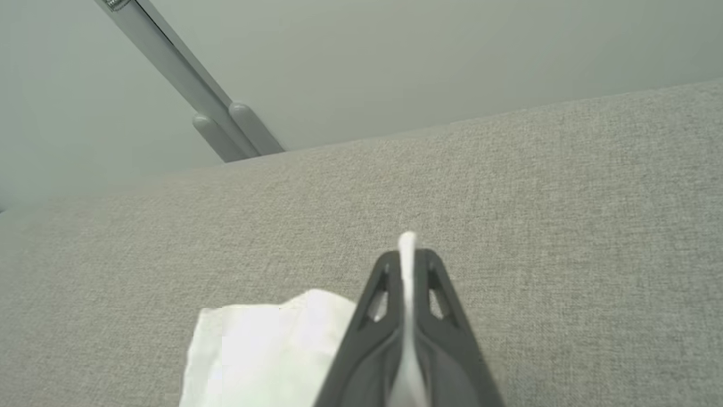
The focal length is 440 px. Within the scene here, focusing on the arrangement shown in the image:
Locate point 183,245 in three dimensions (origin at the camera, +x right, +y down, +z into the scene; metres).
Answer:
(-0.119, 0.029, 0.301)

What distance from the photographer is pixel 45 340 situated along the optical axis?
0.297 metres

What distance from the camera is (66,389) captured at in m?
0.255

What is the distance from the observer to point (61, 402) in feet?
0.821

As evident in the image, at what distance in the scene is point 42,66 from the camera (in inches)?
25.33

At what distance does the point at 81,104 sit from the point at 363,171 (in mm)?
616

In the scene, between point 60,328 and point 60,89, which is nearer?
point 60,328

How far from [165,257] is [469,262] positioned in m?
0.209

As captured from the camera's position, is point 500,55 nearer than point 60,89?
Yes

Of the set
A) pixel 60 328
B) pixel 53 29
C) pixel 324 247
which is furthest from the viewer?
pixel 53 29

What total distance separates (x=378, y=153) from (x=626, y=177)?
14.5 centimetres

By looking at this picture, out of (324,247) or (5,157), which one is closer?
(324,247)

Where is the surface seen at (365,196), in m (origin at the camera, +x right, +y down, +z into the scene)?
(0.003, -0.004, 0.257)

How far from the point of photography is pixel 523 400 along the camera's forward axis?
0.148 m

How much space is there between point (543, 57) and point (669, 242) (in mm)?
367

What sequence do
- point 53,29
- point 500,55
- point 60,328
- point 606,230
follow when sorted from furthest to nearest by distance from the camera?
1. point 53,29
2. point 500,55
3. point 60,328
4. point 606,230

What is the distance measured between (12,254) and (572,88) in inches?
23.63

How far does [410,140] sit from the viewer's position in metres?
0.286

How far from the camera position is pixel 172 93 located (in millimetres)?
650

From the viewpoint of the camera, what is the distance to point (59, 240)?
1.297 feet

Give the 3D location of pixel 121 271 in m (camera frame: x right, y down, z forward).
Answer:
(-0.166, 0.048, 0.313)

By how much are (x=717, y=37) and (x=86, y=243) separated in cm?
60.9

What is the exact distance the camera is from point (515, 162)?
0.748 ft
